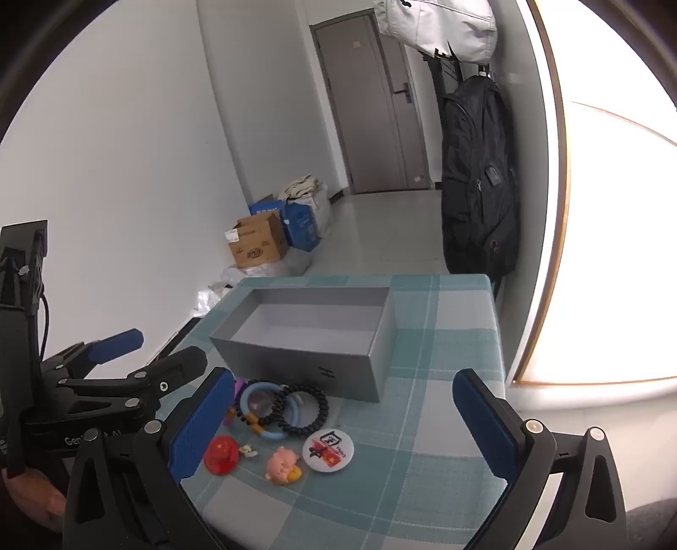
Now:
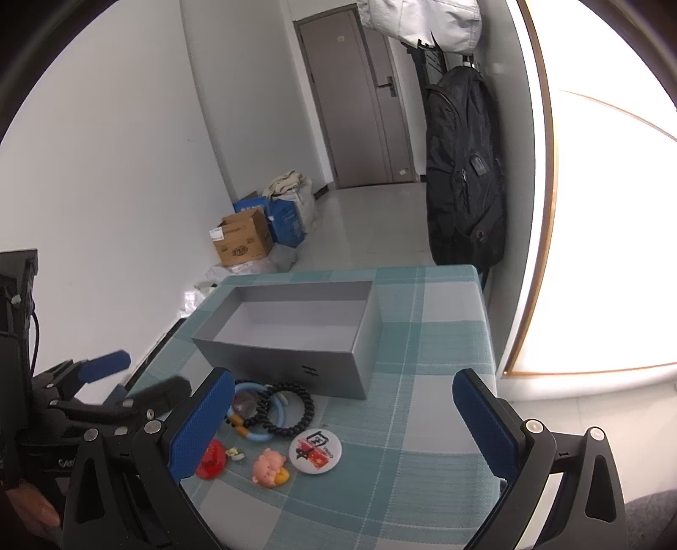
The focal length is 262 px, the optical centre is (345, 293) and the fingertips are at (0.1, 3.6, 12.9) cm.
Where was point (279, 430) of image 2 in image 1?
[294, 429]
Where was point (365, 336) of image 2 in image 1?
[381, 341]
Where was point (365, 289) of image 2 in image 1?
[381, 295]
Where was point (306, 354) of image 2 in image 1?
[324, 356]
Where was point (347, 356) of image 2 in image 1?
[364, 359]
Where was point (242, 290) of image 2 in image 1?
[260, 291]
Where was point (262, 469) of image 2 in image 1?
[276, 466]
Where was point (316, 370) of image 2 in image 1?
[332, 372]
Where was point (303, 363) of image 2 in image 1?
[320, 364]
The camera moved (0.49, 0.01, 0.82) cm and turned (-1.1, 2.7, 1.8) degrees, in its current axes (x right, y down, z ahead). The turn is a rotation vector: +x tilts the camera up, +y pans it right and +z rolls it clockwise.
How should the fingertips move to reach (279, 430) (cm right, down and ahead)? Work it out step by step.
Same point in image 1: (294, 429)
Lens distortion: too large to triangulate
Depth by eye ≈ 19.2 cm
Right of the camera ≈ -5.5 cm
Down from the camera ≈ 11.4 cm
From the fingertips = (right, down, depth) - fingertips = (-5.5, 11.4, 19.2) - (0.1, 3.6, 12.9) = (-5.6, 7.8, 6.3) cm
Between the fingers? no
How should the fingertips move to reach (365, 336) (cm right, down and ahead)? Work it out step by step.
Same point in image 1: (381, 341)
Lens distortion: small
Corrected for the turn = (381, 341) rotated by (1.1, -2.7, -1.8) degrees = (370, 335)
Disparity in x = 370 - 365 = 5 px, too small to triangulate
Depth by eye ≈ 21.5 cm
Right of the camera = (x - centre x) · depth / focal length = (365 - 345) · 21.5 / 262 = 1.6 cm
Down from the camera = (y - centre y) · depth / focal length = (336 - 293) · 21.5 / 262 = 3.5 cm
From the fingertips = (right, down, depth) - fingertips = (1.6, 3.5, 21.5) - (0.1, 3.6, 12.9) = (1.5, -0.1, 8.6) cm
Between the fingers? no
